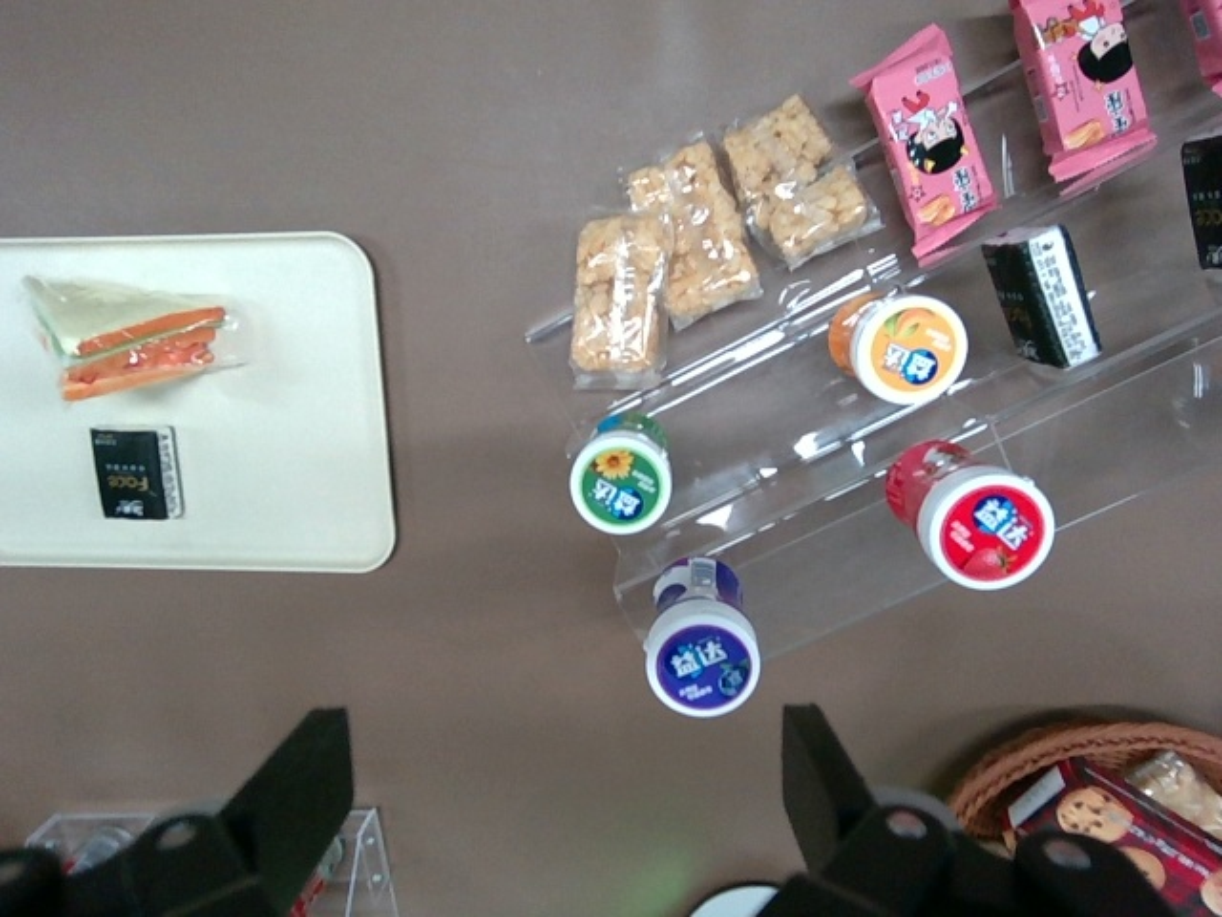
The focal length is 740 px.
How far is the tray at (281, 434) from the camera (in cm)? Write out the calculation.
True size ≈ 26.9 cm
Opposite edges: (197, 237), (197, 568)
Size in pixels = 568 − 237 = 331 px
Distance = focal length × true size / size in pixels = 740 × 26.9 / 331 = 60.1 cm
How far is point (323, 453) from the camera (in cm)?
58.6
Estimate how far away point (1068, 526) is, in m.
0.547
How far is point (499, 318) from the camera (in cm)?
55.4
